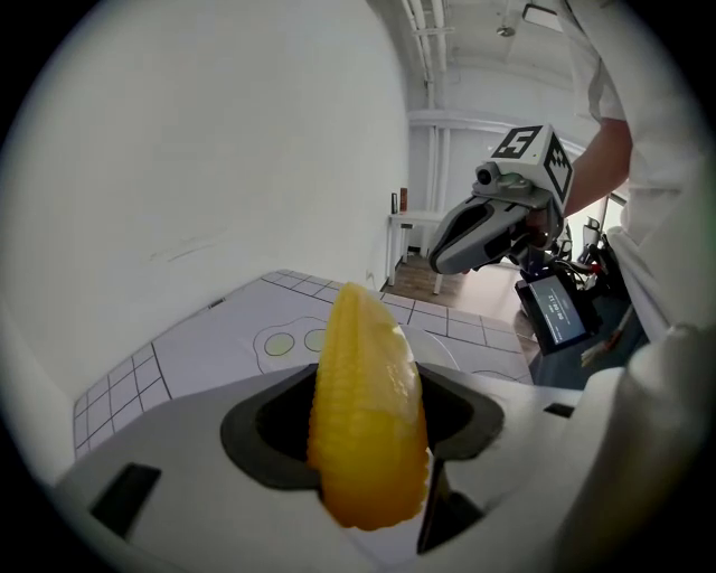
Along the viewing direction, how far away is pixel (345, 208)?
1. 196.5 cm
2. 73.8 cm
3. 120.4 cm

2

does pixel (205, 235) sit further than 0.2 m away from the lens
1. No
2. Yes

2

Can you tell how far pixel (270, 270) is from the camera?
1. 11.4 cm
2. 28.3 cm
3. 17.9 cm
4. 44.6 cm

4

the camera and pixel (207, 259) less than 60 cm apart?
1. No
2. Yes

2

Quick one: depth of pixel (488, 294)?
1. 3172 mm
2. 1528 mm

2

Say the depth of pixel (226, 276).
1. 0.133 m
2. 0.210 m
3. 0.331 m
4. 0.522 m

3

